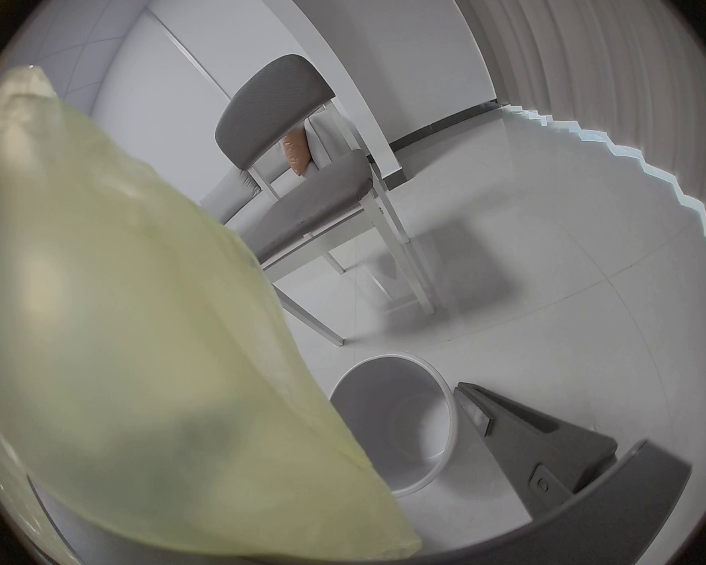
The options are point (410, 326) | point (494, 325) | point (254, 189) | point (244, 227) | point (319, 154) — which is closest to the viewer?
point (494, 325)

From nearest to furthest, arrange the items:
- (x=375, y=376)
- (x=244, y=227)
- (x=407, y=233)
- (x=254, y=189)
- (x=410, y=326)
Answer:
1. (x=375, y=376)
2. (x=410, y=326)
3. (x=407, y=233)
4. (x=244, y=227)
5. (x=254, y=189)

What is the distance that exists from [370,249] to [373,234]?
0.106 metres

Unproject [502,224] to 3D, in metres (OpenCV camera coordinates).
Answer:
(0.532, -0.209, 0.623)

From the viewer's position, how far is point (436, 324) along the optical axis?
0.566 meters

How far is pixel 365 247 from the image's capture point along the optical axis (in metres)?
0.998

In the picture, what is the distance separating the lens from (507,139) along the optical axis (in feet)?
2.981

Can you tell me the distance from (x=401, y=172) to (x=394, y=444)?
1301 mm

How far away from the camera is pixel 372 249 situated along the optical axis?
95.4 centimetres

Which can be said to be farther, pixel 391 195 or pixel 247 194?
pixel 247 194

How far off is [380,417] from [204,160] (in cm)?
256.0

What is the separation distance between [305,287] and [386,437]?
0.814m

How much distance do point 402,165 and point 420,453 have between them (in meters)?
1.626

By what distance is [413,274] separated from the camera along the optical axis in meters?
0.477

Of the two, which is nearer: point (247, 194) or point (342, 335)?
point (342, 335)

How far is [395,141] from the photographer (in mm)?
1592

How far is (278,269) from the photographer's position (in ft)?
1.499

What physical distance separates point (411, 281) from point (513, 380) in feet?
1.122

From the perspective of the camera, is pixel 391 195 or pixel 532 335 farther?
pixel 391 195

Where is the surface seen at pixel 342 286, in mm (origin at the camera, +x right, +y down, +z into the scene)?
(-49, 18, 915)

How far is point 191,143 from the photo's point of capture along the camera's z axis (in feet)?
5.001

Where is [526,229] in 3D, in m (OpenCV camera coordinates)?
(0.583, -0.181, 0.553)

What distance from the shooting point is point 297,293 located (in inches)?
43.16
